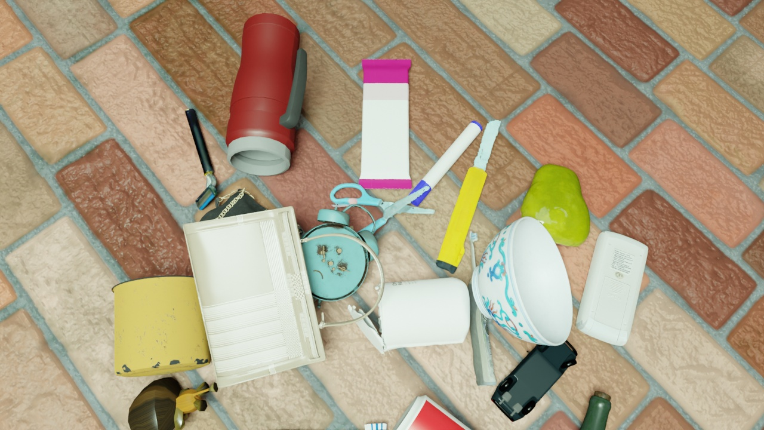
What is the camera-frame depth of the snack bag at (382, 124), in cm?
73.7
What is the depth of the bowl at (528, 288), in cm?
62.7
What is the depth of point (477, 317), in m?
0.645
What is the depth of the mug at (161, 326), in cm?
60.2
